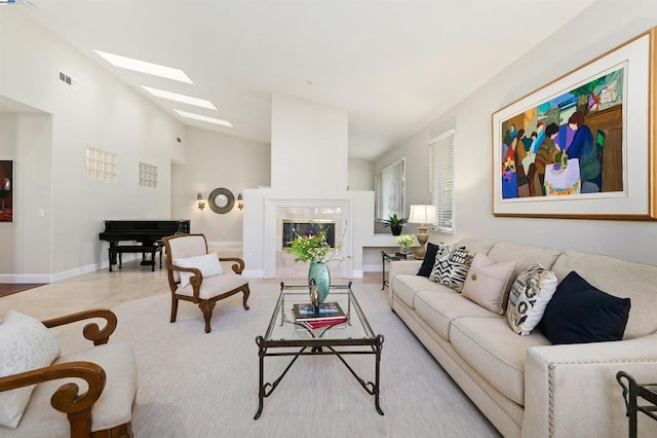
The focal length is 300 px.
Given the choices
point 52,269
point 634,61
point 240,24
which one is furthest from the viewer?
point 52,269

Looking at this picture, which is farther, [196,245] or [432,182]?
[432,182]

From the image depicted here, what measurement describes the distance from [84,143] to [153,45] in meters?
2.42

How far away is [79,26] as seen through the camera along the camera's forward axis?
4.26 m

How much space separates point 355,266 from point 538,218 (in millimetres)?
3198

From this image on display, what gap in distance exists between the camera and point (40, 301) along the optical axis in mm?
3791

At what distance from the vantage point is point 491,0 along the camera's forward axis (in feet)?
7.34

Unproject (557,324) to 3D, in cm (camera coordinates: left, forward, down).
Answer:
(-122, 158, 56)

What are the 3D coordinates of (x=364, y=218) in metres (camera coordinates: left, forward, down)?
(-0.67, 5.45, -0.01)

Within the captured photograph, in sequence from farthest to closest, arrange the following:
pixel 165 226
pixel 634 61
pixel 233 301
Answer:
1. pixel 165 226
2. pixel 233 301
3. pixel 634 61

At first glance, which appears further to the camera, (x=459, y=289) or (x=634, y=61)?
(x=459, y=289)

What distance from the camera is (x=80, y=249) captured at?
5.33 m

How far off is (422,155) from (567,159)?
3.21 m

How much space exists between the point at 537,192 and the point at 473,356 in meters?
1.72

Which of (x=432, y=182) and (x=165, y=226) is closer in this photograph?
(x=432, y=182)

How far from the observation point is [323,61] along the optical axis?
3766mm

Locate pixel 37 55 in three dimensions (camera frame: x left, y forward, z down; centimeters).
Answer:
(433, 443, -244)

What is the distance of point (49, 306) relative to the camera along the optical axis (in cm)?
360

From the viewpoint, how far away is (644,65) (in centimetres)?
178

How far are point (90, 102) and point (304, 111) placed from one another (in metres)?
3.94

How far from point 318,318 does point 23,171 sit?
558 centimetres

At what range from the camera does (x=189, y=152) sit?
917 cm

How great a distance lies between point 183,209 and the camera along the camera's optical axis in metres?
9.16
